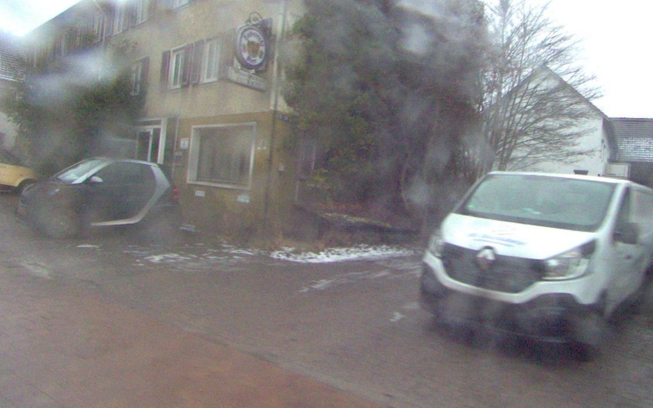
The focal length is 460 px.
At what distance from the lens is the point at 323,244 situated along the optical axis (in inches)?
387

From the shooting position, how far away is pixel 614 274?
450 centimetres

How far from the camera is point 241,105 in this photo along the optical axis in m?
11.7

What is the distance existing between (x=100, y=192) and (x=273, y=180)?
136 inches

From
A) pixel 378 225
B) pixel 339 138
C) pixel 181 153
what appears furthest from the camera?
pixel 181 153

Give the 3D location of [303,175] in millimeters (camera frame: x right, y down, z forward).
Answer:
(-545, -654, 11215)

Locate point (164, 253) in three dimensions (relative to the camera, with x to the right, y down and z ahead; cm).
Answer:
(-279, 84, 820)

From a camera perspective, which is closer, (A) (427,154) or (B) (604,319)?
(B) (604,319)

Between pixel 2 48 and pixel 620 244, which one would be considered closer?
pixel 620 244

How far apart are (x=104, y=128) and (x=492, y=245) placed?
1406cm

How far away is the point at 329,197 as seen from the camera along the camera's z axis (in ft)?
38.1

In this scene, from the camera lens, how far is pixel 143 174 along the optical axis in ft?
31.8

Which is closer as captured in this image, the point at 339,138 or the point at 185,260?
the point at 185,260

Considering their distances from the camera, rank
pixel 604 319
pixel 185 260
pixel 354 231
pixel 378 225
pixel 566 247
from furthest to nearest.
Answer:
1. pixel 354 231
2. pixel 378 225
3. pixel 185 260
4. pixel 604 319
5. pixel 566 247

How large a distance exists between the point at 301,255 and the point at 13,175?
12104 mm

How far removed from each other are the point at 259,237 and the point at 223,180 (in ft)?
8.85

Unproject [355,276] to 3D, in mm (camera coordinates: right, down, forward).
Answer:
(511, 1191, 7758)

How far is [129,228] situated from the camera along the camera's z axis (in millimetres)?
9455

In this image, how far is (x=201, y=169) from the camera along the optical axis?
534 inches

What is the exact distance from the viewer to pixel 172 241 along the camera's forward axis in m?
9.68

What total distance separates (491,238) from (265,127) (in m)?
7.39

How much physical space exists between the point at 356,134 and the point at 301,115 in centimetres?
144

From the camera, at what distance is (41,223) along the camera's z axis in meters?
8.41
